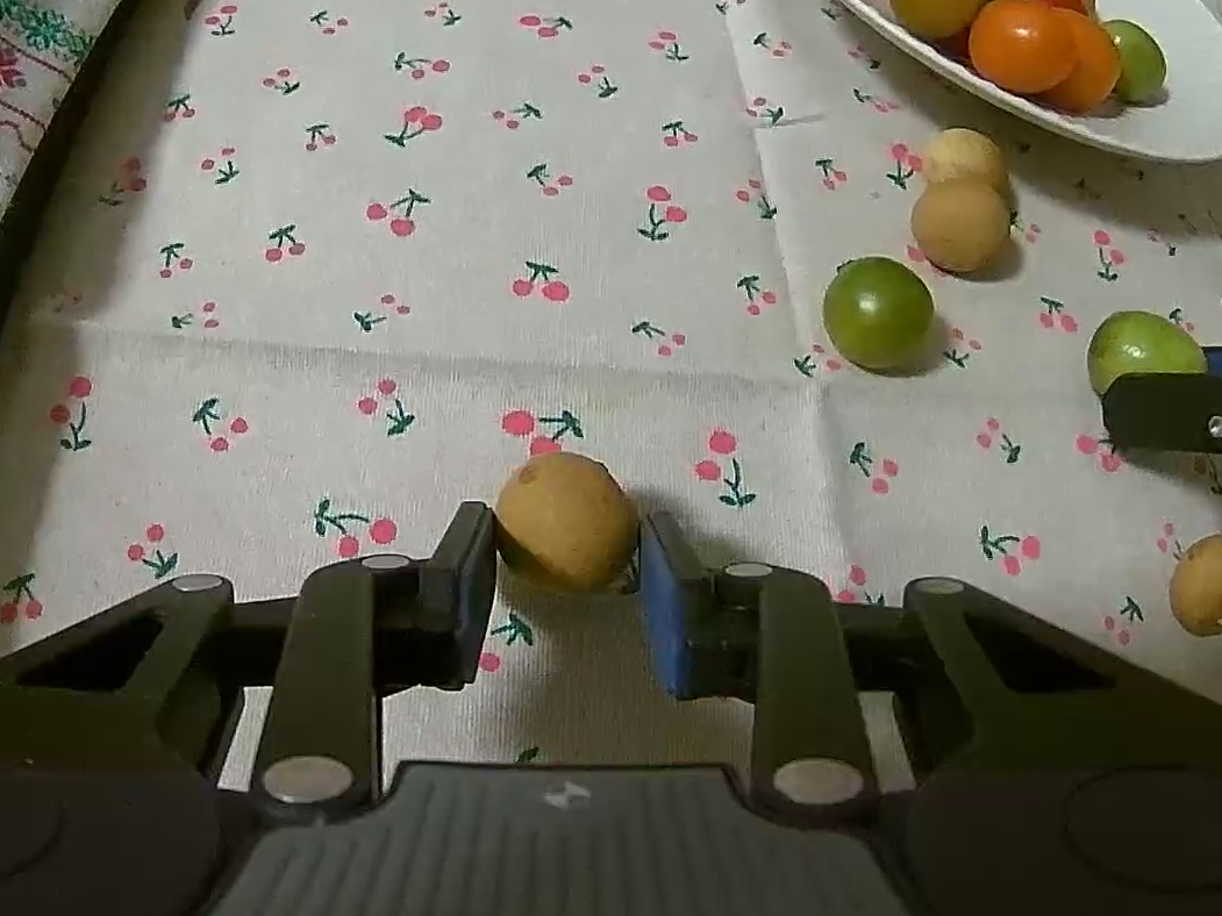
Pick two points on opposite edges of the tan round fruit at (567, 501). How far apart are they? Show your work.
True size ≈ 2.4 cm
Opposite edges: (558, 589), (573, 454)
Size in pixels = √((573 - 558)² + (589 - 454)²) = 136 px
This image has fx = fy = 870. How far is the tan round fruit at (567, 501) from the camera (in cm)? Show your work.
Depth = focal length · true size / size in pixels = 870 · 2.4 / 136 = 15.4 cm
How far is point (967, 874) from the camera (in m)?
0.05
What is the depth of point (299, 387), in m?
0.19
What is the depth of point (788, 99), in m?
0.26
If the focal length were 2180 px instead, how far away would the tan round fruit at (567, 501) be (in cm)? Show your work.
Depth = focal length · true size / size in pixels = 2180 · 2.4 / 136 = 38.5 cm
